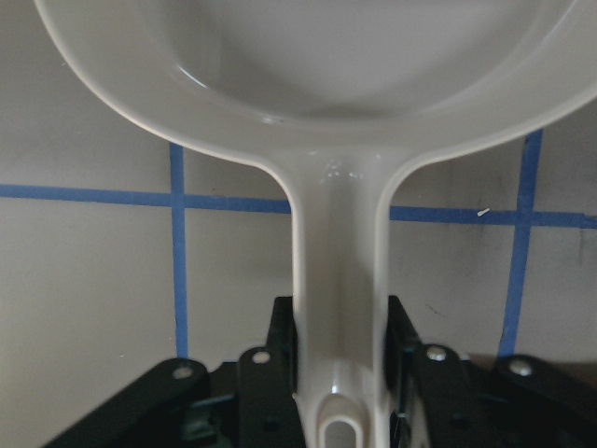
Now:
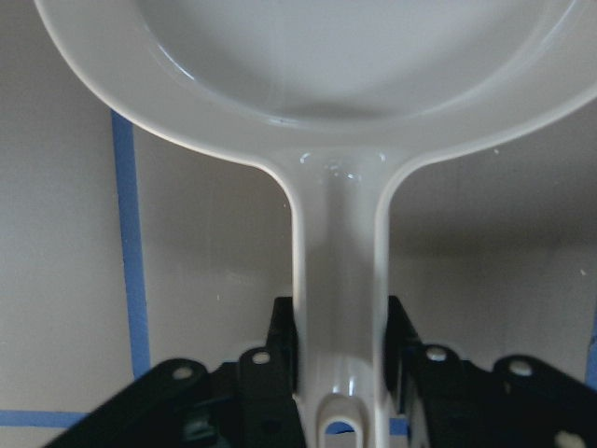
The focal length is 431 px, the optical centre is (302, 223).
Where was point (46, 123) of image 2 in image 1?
out of view
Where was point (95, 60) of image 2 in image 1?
out of view
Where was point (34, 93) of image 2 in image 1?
out of view
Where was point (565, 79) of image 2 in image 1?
out of view
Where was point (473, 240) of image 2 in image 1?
hidden
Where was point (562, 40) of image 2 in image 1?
out of view
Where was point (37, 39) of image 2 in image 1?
out of view
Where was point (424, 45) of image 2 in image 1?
out of view
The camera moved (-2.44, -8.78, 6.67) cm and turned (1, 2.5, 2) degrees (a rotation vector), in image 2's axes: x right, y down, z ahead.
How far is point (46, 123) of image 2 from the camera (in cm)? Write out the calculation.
In image 1: out of view, so can't triangulate
Estimated depth ≈ 20.5 cm
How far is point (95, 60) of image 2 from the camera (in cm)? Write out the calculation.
In image 1: out of view, so can't triangulate
Estimated depth ≈ 14.3 cm
